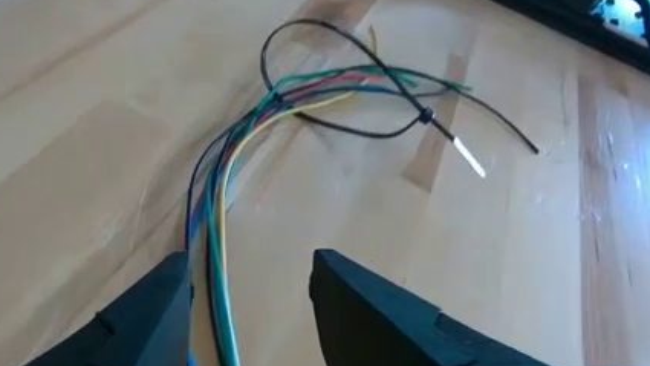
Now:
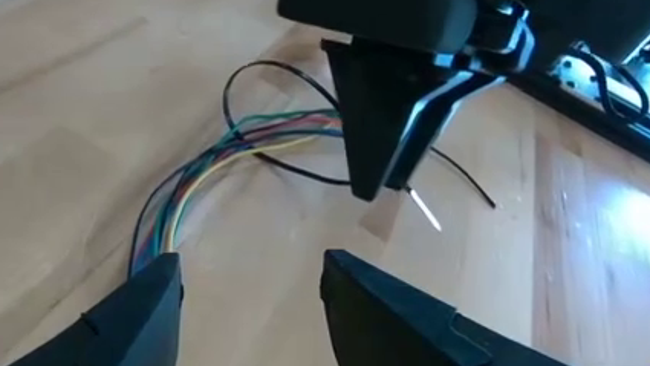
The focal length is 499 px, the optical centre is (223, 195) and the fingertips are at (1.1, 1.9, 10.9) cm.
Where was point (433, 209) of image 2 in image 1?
[476, 156]
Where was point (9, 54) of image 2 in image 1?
[50, 33]
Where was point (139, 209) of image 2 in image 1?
[191, 172]
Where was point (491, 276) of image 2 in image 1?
[537, 220]
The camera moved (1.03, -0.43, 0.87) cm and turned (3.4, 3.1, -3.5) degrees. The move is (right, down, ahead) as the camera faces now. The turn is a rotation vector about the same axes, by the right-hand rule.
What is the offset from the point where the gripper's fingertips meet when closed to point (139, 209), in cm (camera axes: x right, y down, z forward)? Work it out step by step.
In image 1: (191, 172)
Lens distortion: small
Without the rotation = (191, 172) rotated by (-3.4, -3.1, 3.5) degrees = (164, 199)
Shift in x = 164 − 139 = 25 px
Pixels from centre = 164 − 223 = -59 px
Depth = (focal length × move right − pixels from centre × move ahead) ÷ shift = (499 × 1.03 − (-59) × 0.87) ÷ 25 = (513.97 − (-51.33)) ÷ 25 = 565.3 ÷ 25 = 22.6 cm
Right of the camera = (x − centre x) × depth ÷ focal length = (139 − 223) × 22.6 ÷ 499 = -3.8 cm
Down from the camera = (y − centre y) × depth ÷ focal length = (209 − 195) × 22.6 ÷ 499 = 0.6 cm
From the fingertips = (right, down, depth) − fingertips = (-3.8, 0.6, 22.6) − (1.1, 1.9, 10.9) = (-4.9, -1.3, 11.7) cm
Would closing now pinch that exact spot? no
